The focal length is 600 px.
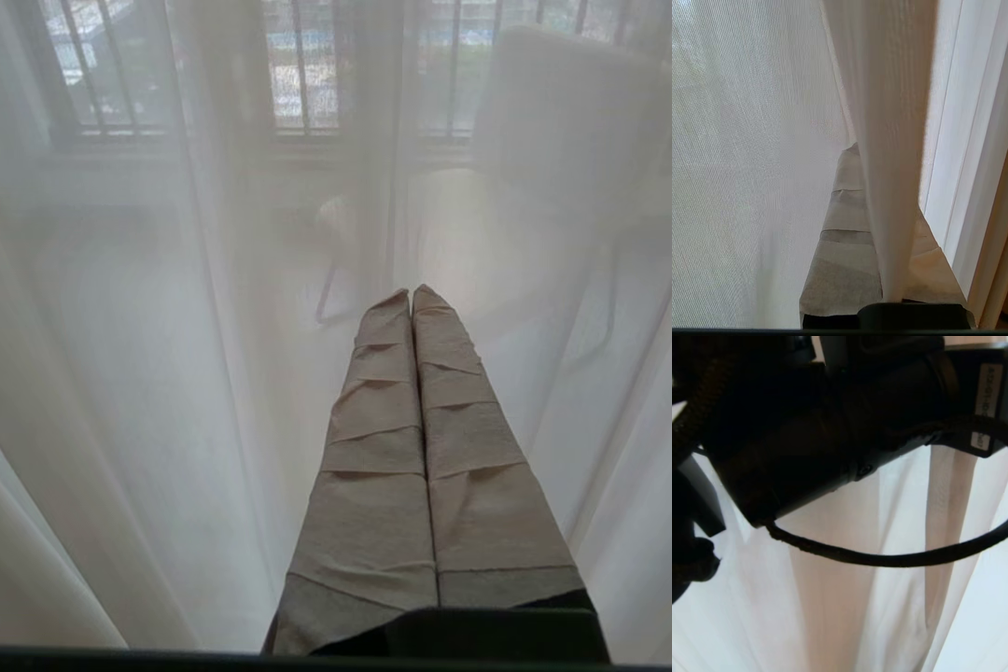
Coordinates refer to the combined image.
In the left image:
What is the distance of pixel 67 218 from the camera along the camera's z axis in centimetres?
45.3

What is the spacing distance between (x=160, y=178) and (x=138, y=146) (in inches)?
1.01

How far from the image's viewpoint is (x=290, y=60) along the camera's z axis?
371 mm

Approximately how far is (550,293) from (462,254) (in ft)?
0.301

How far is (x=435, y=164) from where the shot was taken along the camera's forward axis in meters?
0.418

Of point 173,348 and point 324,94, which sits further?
point 173,348

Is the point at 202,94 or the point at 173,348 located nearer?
the point at 202,94

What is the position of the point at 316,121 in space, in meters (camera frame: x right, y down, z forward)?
(-0.013, -0.141, 0.396)

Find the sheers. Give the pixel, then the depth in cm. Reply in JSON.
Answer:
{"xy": [41, 374], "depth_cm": 54.7}

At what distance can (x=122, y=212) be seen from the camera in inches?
17.70

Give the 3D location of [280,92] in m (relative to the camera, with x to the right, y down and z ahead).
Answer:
(-0.035, -0.155, 0.383)

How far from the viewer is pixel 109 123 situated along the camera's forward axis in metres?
0.404

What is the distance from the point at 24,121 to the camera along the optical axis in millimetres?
403

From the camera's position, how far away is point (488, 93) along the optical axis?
1.271 feet

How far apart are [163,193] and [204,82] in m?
0.091

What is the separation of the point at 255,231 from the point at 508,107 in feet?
0.652

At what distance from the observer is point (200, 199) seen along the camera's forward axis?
0.439m
